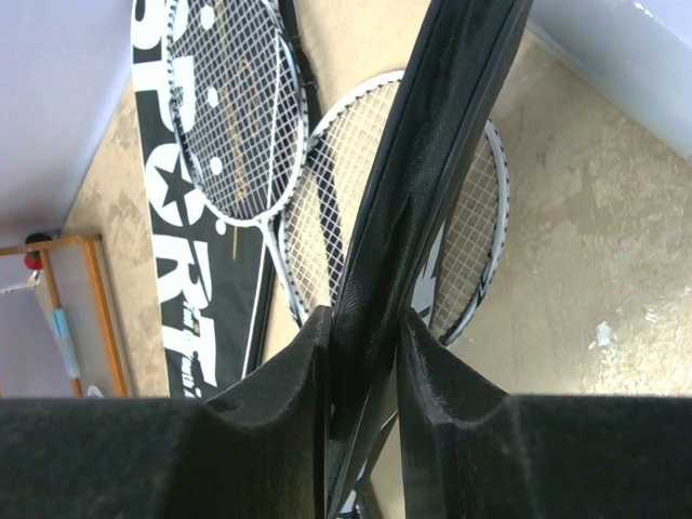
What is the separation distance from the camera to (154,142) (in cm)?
54.1

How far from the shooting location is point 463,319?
1.131 ft

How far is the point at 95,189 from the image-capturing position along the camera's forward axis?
68.3cm

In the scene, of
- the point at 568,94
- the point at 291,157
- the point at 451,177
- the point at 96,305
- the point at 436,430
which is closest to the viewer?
the point at 436,430

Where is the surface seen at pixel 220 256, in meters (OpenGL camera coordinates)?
(-0.133, 0.003, -0.507)

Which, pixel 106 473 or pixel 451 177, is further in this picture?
pixel 451 177

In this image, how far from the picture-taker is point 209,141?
48.3 centimetres

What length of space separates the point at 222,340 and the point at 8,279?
0.57 meters

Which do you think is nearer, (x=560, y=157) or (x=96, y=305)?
(x=560, y=157)

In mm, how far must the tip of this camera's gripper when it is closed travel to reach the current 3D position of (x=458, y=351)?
228

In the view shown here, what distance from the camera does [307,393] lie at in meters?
0.08

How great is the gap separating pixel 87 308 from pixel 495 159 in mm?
670

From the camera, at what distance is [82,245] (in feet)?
2.24

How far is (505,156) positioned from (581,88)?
59 mm

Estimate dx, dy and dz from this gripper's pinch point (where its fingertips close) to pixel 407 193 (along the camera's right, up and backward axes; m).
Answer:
(0.008, 0.034, 0.035)

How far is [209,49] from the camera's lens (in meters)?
0.46

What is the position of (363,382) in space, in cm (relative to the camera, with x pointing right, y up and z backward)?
(0.5, -3.3, -12.5)

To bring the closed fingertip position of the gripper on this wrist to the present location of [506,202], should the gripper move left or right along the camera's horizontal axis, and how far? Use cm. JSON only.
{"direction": "right", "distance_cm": 10.1}

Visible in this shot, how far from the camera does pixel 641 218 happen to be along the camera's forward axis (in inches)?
10.37

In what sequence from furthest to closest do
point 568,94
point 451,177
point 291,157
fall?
point 291,157 → point 568,94 → point 451,177

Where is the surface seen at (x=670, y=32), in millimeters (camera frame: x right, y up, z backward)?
(143, 100, -198)

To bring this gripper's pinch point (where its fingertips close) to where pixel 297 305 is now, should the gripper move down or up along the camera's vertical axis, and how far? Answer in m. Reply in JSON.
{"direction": "down", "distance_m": 0.026}

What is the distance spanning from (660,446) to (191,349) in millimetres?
588

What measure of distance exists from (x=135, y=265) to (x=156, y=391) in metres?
0.18

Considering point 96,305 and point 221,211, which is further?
point 96,305

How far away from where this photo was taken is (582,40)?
0.22 meters

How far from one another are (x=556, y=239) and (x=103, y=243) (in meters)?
0.63
